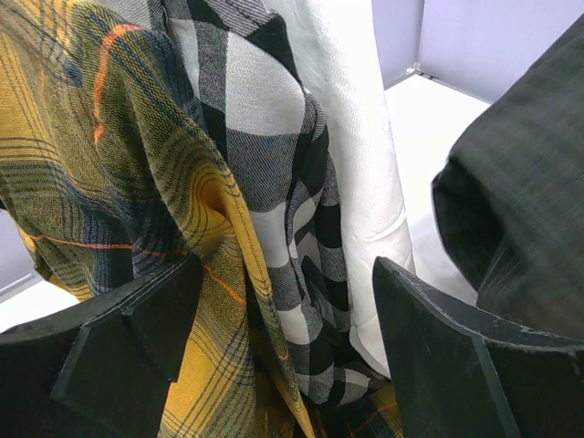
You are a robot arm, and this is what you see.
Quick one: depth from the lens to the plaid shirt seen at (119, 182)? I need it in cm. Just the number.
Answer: 11.3
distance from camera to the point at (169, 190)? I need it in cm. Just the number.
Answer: 11.1
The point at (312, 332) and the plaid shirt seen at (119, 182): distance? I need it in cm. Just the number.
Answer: 16.0
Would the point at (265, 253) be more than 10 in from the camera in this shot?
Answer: No
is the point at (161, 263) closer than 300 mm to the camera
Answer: Yes
